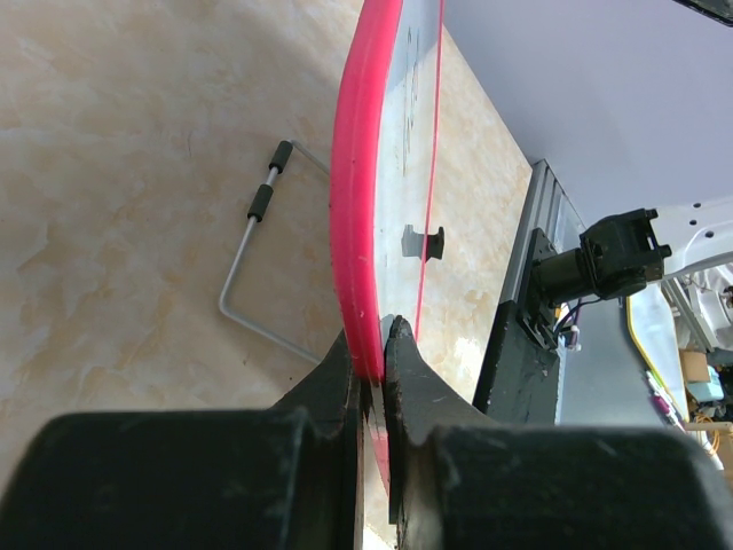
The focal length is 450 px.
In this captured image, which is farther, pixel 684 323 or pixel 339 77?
pixel 684 323

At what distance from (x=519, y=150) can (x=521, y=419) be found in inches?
29.84

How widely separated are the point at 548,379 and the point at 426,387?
489mm

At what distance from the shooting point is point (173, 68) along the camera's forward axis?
272 mm

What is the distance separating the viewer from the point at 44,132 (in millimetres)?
209

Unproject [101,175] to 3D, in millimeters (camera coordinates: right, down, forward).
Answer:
(-136, -50, 223)

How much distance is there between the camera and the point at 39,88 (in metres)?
0.21

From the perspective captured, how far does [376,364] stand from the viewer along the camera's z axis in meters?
0.10

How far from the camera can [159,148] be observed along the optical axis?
250 millimetres

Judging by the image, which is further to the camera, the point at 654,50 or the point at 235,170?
the point at 654,50

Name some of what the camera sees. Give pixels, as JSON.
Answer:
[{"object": "bent metal wire", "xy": [261, 203]}]

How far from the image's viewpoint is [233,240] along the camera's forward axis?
0.881ft

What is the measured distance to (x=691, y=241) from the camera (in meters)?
0.46

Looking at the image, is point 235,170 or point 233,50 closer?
point 235,170

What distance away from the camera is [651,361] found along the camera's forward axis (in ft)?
2.78

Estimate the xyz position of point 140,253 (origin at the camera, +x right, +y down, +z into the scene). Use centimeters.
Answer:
(-11.8, -1.1, 22.6)

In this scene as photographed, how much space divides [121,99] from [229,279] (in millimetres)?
114
